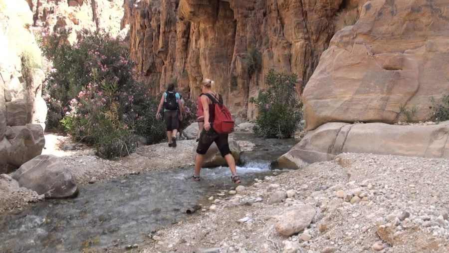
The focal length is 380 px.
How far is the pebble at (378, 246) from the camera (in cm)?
295.5
